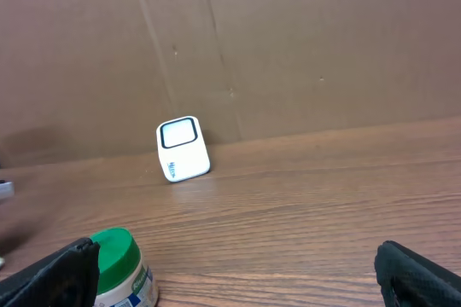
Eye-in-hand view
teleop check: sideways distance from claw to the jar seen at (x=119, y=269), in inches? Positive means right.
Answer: -4.4
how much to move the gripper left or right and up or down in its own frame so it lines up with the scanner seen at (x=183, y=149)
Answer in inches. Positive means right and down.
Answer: (-4.6, 5.5)
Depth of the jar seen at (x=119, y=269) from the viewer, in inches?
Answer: 9.8
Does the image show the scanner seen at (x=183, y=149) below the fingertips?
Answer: no
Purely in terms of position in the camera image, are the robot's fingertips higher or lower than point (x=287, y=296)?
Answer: higher
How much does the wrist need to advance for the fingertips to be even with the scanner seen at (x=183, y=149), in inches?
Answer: 15.9
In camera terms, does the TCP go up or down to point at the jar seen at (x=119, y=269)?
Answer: down
